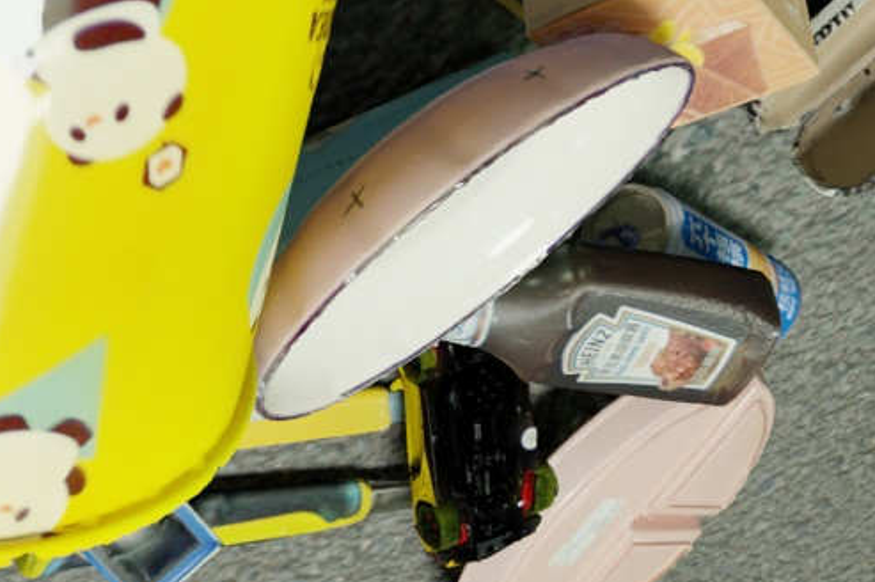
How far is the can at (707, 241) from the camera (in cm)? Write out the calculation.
Edge pixels: (595, 212), (799, 309)
True span ≈ 11.3 cm
Span in the image = √((799 - 595)² + (309 - 212)²) = 226 px
Focal length ≈ 1630 px
Distance from the camera = focal length · true span / span in the image = 1630 · 11.3 / 226 = 81.5 cm
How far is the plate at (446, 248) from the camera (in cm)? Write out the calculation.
Edge pixels: (257, 410), (694, 67)
True span ≈ 19.5 cm
Span in the image = √((694 - 257)² + (410 - 67)²) = 556 px
Distance from the camera = focal length · true span / span in the image = 1630 · 19.5 / 556 = 57.2 cm
